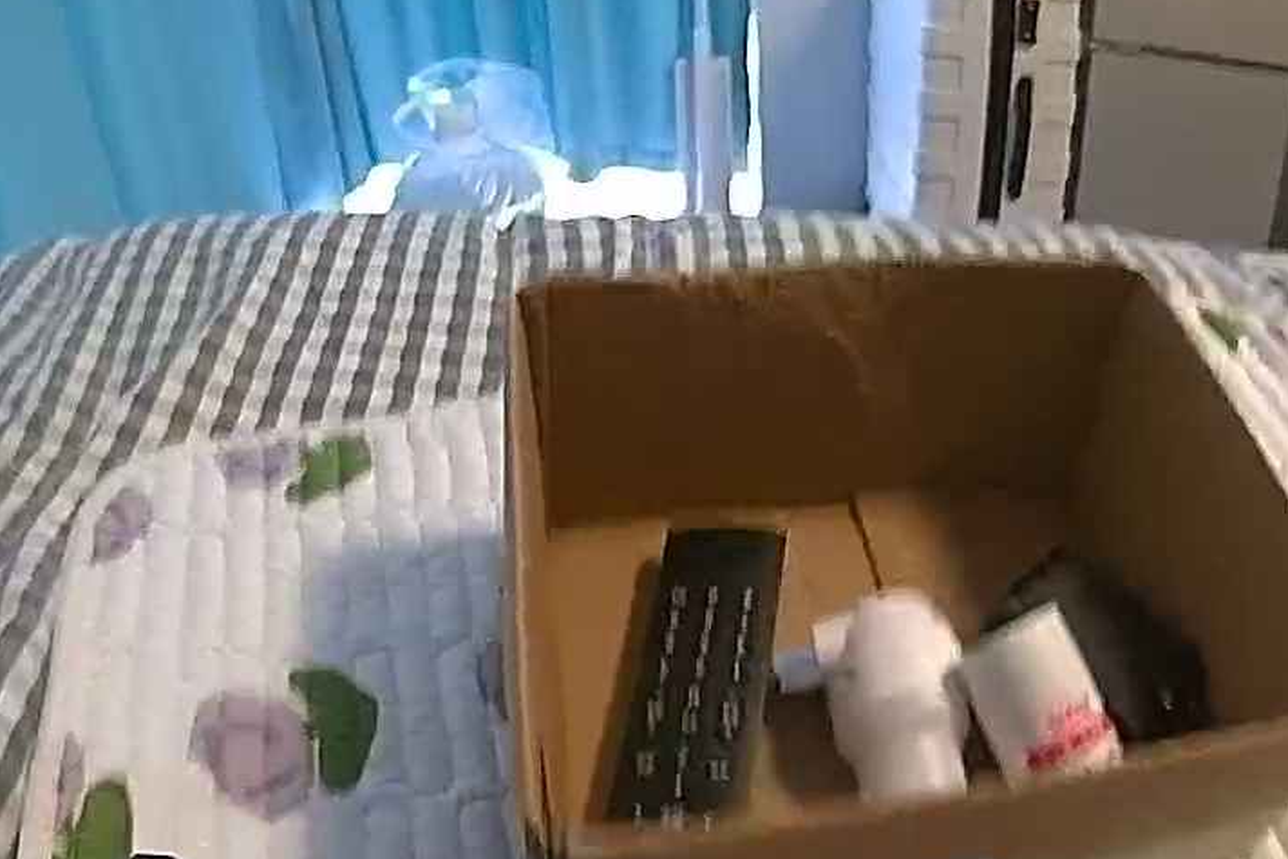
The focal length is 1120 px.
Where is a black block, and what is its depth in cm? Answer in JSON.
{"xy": [1120, 637], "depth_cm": 31.0}
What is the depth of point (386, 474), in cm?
41.5
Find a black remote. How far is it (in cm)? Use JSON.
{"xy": [695, 673], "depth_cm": 33.7}
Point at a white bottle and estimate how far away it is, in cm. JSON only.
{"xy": [894, 691], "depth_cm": 30.8}
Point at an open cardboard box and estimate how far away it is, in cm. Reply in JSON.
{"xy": [1220, 465], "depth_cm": 29.0}
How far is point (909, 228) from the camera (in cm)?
52.6
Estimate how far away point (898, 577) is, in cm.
37.5
